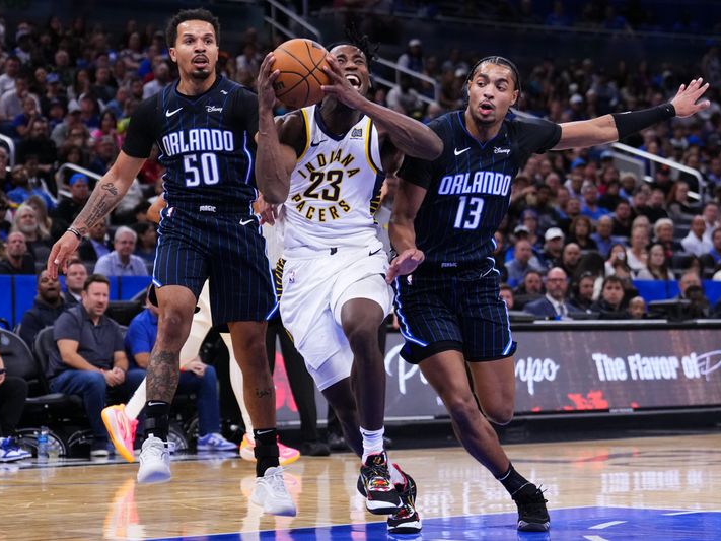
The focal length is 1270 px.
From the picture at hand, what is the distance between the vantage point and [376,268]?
6149 millimetres

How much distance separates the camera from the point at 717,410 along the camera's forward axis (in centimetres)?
1370

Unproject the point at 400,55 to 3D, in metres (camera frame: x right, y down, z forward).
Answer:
(0.77, -4.19, 24.74)

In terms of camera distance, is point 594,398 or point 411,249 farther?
point 594,398

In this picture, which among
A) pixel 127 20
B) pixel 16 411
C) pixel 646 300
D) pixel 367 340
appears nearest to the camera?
pixel 367 340

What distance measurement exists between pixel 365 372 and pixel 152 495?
2297mm

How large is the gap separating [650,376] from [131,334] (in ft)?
18.2

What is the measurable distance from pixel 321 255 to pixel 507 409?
119 cm

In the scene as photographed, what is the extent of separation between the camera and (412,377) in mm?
11927

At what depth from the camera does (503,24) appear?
88.7 ft

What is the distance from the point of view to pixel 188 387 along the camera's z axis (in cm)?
1091

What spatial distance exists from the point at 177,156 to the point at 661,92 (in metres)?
21.5

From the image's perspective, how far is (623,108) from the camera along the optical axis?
81.0 ft

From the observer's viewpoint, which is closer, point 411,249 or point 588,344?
point 411,249

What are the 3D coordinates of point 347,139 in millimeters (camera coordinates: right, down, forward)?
(-64, -635, 6156)

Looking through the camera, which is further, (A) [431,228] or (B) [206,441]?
(B) [206,441]

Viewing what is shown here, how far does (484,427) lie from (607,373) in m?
7.33

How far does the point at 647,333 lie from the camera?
13458mm

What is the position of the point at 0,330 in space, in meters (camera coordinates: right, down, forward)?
(-3.05, 0.51, 10.71)

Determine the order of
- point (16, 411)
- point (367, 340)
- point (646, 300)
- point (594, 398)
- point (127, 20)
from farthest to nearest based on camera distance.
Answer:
point (127, 20) → point (646, 300) → point (594, 398) → point (16, 411) → point (367, 340)

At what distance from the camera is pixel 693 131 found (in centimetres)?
2447

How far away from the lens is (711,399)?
13.7 metres

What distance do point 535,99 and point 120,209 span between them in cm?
1151
